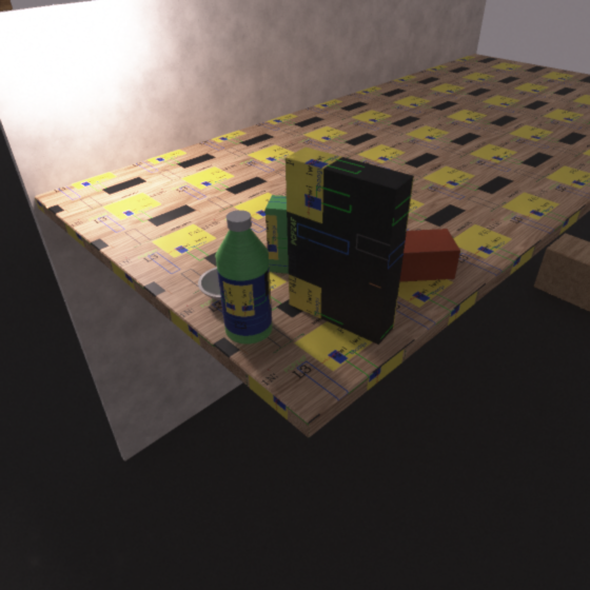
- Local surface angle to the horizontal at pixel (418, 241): 0 deg
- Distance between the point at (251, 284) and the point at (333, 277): 11 cm
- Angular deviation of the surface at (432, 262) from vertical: 0 deg
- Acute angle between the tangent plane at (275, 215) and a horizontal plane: 89 deg
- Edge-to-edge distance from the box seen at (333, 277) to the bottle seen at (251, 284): 4 cm
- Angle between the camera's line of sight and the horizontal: 38 deg
